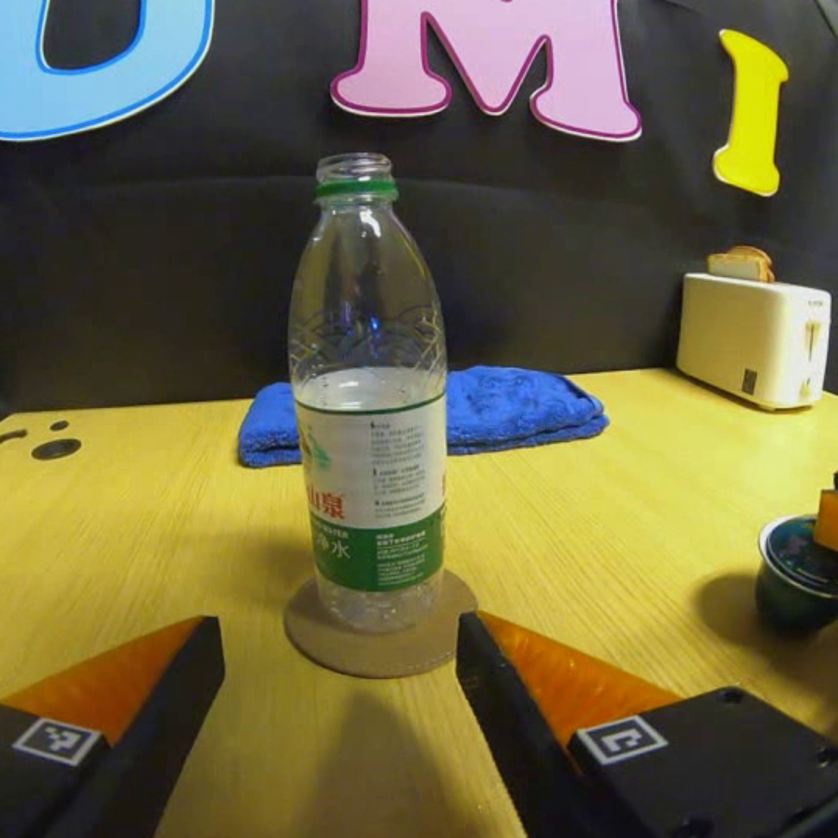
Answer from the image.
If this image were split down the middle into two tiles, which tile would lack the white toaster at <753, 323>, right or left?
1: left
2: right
1: left
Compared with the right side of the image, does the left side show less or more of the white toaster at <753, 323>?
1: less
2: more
1: less
